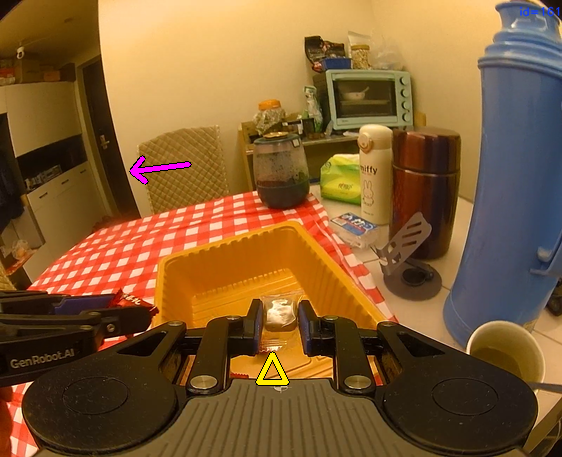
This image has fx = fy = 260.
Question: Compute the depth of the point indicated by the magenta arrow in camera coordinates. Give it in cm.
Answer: 135.9 centimeters or so.

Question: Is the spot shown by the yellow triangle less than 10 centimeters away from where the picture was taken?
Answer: no

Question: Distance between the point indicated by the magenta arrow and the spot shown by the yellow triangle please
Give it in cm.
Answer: They're about 151.3 centimeters apart.

